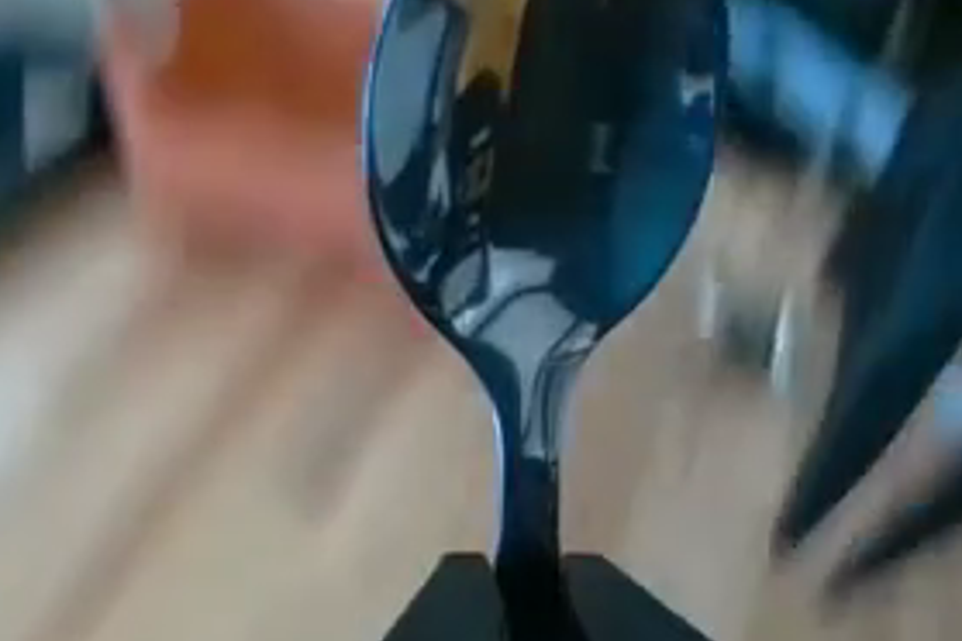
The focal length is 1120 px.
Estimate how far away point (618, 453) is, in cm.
39.5
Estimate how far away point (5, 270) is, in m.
0.448
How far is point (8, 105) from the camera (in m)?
0.533
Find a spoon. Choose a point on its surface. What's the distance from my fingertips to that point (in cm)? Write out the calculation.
Where the fingertips would meet: pixel (521, 612), depth ≈ 11.0 cm
Spoon: pixel (553, 25), depth ≈ 9.9 cm
Ahead = object depth − fingertip depth = 9.9 − 11.0 = -1.1 cm
Right of the fingertips ≈ 0.2 cm
Down from the fingertips ≈ -5.4 cm
Straight-line distance = √(ahead² + right² + down²) = √((-1.1)² + 0.2² + (-5.4)²) = 5.5 cm
